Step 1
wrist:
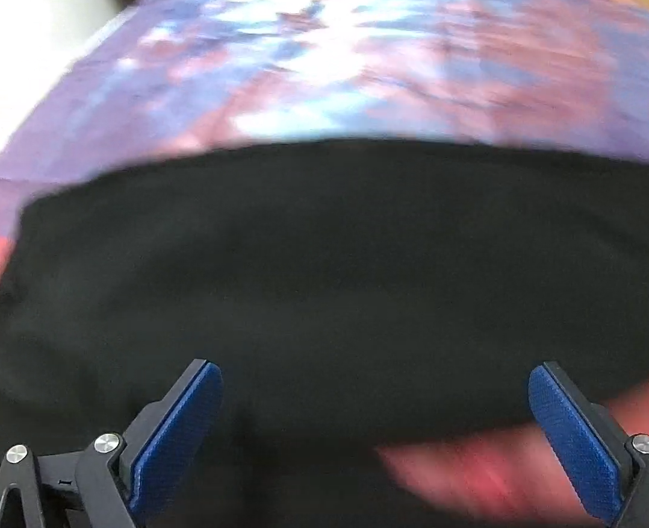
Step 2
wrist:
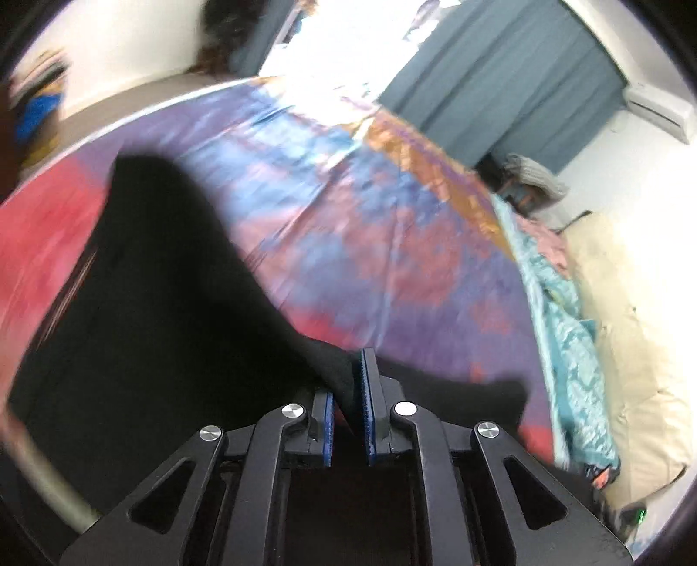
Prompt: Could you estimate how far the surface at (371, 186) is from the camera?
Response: 24.1 inches.

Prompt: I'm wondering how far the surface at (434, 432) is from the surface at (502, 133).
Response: 97.0 inches.

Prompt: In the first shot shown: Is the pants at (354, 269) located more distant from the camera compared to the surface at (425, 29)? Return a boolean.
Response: False

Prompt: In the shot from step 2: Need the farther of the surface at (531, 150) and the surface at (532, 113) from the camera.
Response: The surface at (531, 150).

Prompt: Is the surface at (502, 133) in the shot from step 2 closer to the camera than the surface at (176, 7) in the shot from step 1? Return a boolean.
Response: False

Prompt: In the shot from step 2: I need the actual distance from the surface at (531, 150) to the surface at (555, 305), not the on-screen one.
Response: 75.4 inches.

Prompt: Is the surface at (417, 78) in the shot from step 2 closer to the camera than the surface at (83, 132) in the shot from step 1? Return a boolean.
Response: False

